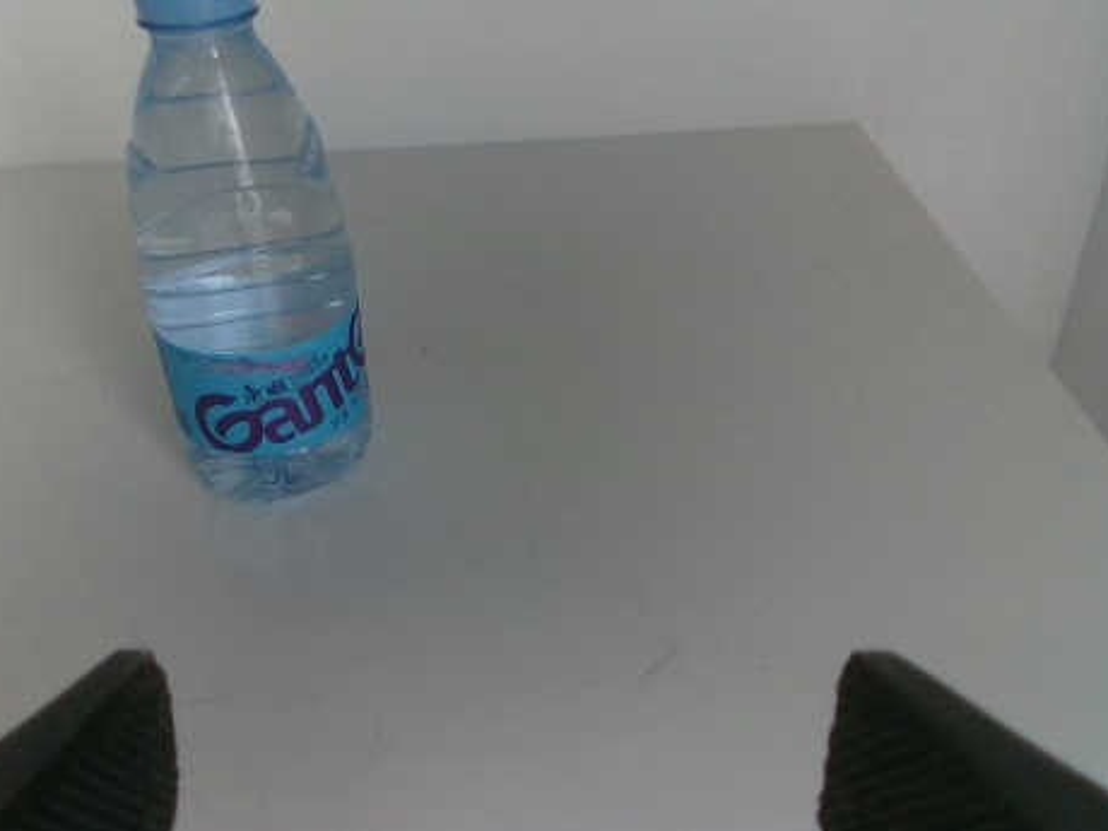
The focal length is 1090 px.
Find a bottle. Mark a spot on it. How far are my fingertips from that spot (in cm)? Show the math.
Where the fingertips would meet: pixel (497, 732), depth: about 11.9 cm
Bottle: pixel (234, 203), depth: about 31.3 cm
Forward = object depth - fingertip depth = 31.3 - 11.9 = 19.4 cm
Right of the fingertips: about -6.4 cm
Down from the fingertips: about -10.0 cm
Total distance = sqrt(forward^2 + right^2 + down^2) = sqrt(19.4^2 + (-6.4)^2 + (-10.0)^2) = 22.7 cm
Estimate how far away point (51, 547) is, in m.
0.352
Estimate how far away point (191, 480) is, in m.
0.379
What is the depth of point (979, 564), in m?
0.321
